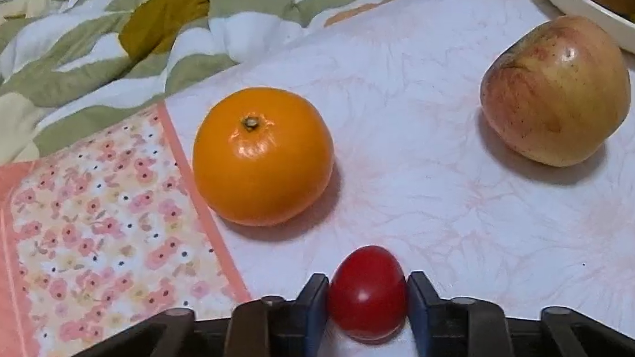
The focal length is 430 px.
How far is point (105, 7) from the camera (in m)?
0.60
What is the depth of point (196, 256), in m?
0.17
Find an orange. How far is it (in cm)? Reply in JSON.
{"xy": [263, 157], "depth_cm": 15.5}
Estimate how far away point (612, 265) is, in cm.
17.5
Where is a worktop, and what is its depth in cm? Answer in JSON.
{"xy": [428, 188], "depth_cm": 19.6}
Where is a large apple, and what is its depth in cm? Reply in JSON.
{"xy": [556, 90], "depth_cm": 15.8}
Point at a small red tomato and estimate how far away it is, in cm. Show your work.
Position in the image: (368, 293)
Edges: (367, 246), (367, 343)
Span in pixels = 343 - 246 = 97 px
Actual span ≈ 3.5 cm
Distance from the camera = focal length · actual span / span in pixels = 430 · 3.5 / 97 = 15.5 cm
